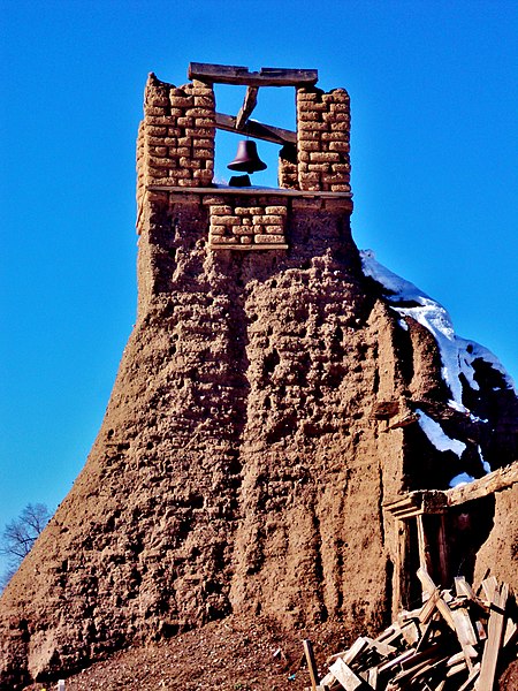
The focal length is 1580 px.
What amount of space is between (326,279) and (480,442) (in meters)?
2.92

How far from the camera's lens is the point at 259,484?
19.5 metres

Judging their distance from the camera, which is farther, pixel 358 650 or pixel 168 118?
pixel 168 118

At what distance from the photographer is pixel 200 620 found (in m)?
18.7

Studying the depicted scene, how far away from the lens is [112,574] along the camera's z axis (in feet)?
62.2

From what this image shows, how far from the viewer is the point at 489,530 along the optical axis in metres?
18.0

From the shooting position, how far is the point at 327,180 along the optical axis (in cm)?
2081

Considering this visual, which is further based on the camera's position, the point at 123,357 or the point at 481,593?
the point at 123,357

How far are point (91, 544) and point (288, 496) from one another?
247cm

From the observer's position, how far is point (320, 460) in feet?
64.4

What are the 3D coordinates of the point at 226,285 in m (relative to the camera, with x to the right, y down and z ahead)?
(-0.42, -0.78, 20.36)

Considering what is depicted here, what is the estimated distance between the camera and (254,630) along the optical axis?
60.8 ft

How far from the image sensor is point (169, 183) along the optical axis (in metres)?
20.4

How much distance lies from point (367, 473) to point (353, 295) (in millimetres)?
2493

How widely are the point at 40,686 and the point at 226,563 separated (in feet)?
8.62

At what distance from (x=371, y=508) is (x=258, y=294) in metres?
3.22

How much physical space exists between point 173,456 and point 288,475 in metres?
1.44

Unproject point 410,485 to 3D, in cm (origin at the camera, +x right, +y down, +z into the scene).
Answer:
(180, 166, 1877)

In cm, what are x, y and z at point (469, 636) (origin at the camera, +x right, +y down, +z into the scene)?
(221, 305, 1656)

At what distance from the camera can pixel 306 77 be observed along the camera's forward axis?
2100cm
